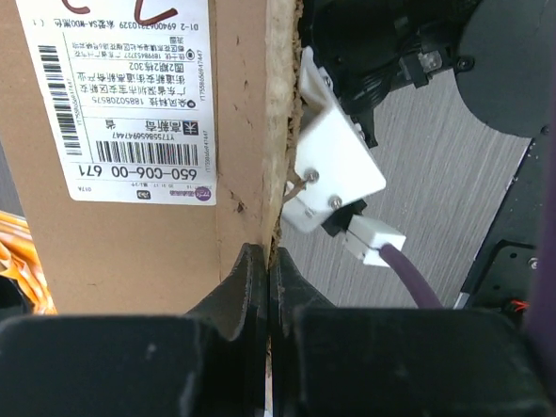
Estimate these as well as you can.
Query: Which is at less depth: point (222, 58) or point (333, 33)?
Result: Point (222, 58).
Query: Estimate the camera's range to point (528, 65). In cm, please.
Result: 10.6 centimeters.
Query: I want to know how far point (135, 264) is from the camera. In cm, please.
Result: 17.1 centimeters.
